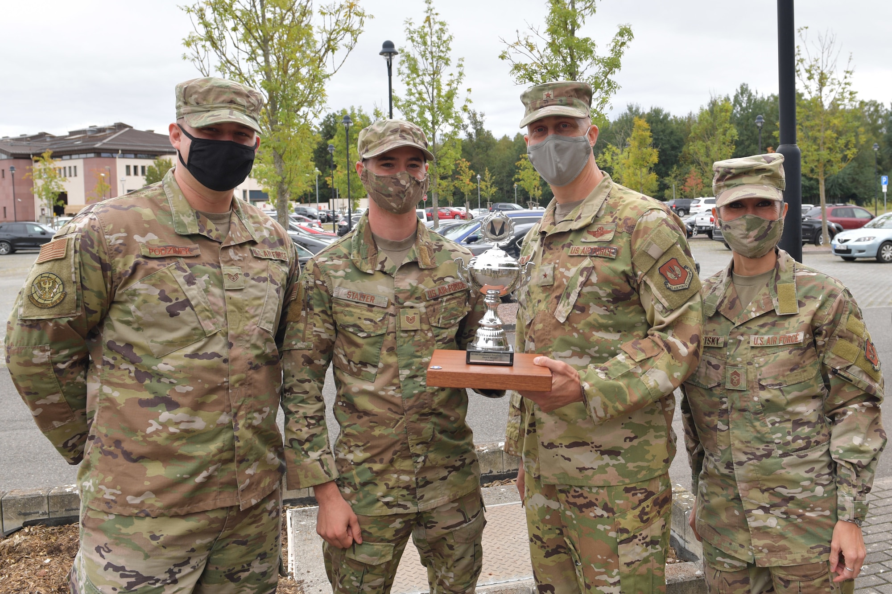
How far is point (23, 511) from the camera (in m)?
4.062
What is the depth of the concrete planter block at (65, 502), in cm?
410.5
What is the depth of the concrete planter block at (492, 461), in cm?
498.0
